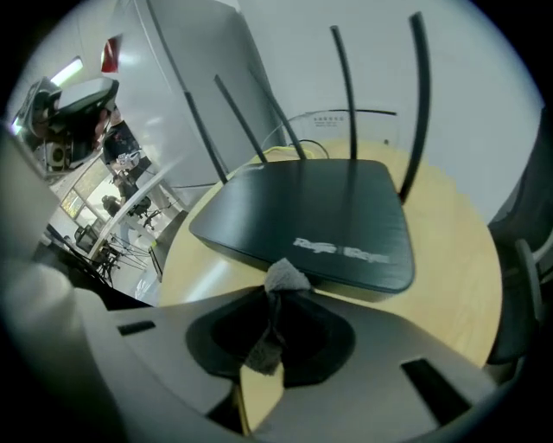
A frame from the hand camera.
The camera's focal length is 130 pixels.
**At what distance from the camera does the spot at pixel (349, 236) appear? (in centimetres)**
10 centimeters

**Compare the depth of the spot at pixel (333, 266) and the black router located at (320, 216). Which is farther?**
the black router located at (320, 216)

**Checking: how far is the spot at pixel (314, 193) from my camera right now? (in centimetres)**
14 centimeters

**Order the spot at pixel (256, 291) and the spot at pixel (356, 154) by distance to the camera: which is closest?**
the spot at pixel (256, 291)

